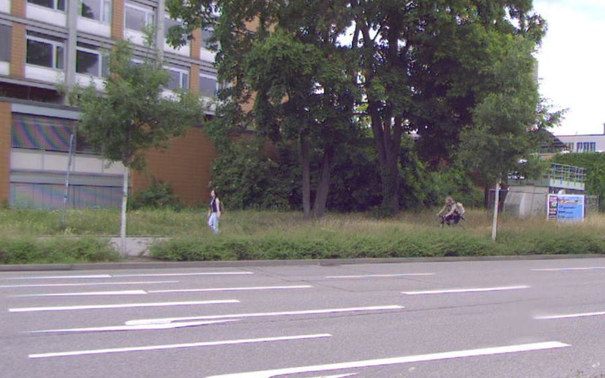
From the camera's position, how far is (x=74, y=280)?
1223 centimetres

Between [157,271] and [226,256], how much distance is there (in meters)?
2.78

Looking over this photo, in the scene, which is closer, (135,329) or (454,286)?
(135,329)

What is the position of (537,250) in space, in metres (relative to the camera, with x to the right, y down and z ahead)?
(7.71, 1.94, 21.32)

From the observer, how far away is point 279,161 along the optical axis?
40506 millimetres

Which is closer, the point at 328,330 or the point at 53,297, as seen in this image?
the point at 328,330

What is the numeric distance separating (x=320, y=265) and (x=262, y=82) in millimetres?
10536

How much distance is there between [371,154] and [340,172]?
215cm

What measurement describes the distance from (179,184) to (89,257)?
2037 centimetres

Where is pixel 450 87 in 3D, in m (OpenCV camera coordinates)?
(5.67, -3.72, 25.23)

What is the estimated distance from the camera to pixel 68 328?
24.3ft

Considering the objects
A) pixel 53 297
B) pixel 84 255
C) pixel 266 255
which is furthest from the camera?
pixel 266 255

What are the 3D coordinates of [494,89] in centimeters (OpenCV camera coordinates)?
(713, -356, 2446)

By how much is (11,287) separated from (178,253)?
551cm

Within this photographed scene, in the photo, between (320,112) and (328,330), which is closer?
(328,330)

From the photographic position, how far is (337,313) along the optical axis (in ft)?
28.4

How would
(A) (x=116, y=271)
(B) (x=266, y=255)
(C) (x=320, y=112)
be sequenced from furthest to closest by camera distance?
(C) (x=320, y=112) → (B) (x=266, y=255) → (A) (x=116, y=271)

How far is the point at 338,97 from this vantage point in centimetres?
2587

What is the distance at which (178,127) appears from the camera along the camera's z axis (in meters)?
16.0

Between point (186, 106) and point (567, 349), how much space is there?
37.6ft

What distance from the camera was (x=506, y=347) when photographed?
648cm

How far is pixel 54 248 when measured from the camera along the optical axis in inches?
595

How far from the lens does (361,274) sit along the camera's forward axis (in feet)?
46.4
